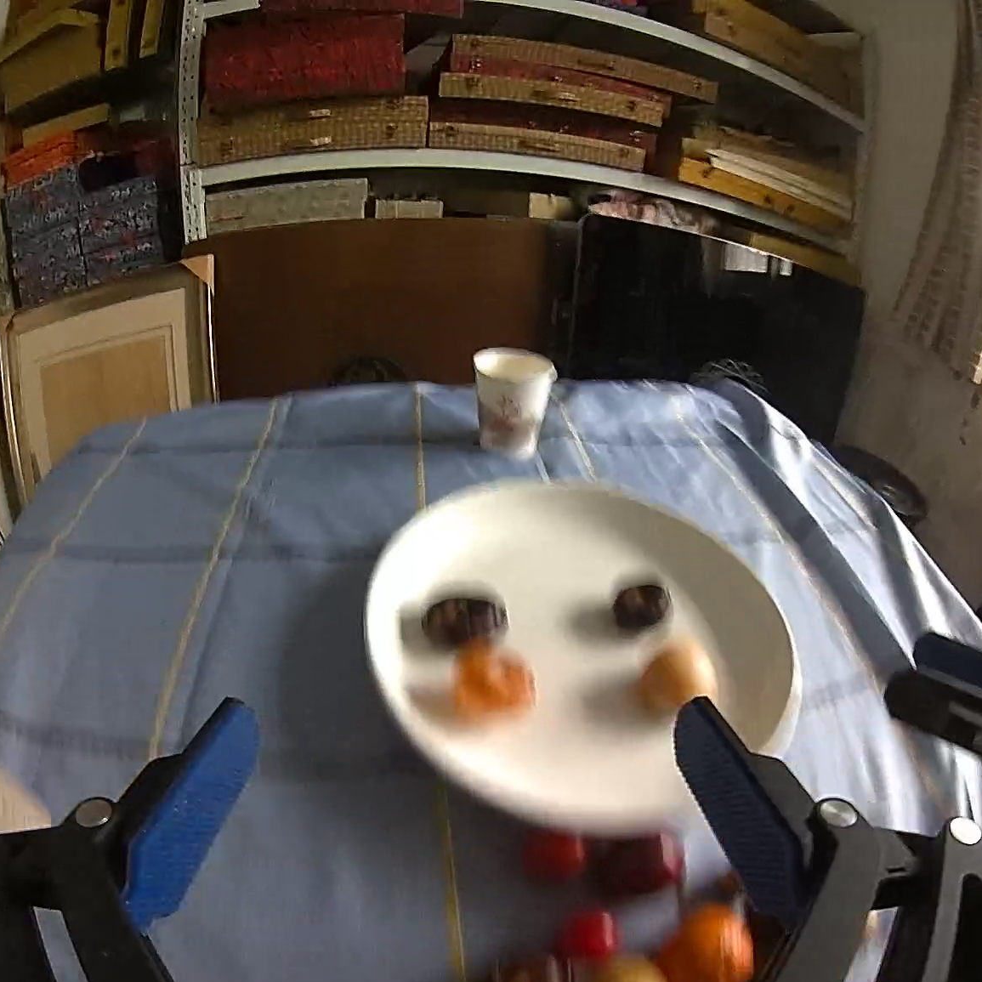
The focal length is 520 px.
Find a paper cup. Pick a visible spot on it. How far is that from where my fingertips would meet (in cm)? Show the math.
Where the fingertips would meet: at (464, 697), depth ≈ 13.1 cm
Paper cup: at (513, 377), depth ≈ 42.2 cm
Ahead = object depth - fingertip depth = 42.2 - 13.1 = 29.1 cm
Right of the fingertips ≈ 4.1 cm
Down from the fingertips ≈ -18.9 cm
Straight-line distance = sqrt(ahead^2 + right^2 + down^2) = sqrt(29.1^2 + 4.1^2 + (-18.9)^2) = 34.9 cm
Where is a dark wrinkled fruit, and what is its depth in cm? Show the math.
Location: (461, 619)
Edge pixels: (422, 627), (506, 612)
Apparent size = sqrt((506 - 422)^2 + (627 - 612)^2) = 85 px
True size ≈ 4.8 cm
Distance = focal length * true size / apparent size = 520 * 4.8 / 85 = 29.4 cm
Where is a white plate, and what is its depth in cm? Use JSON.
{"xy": [583, 762], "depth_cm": 24.6}
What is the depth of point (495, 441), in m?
0.473
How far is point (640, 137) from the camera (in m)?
0.979
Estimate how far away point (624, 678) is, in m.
0.289
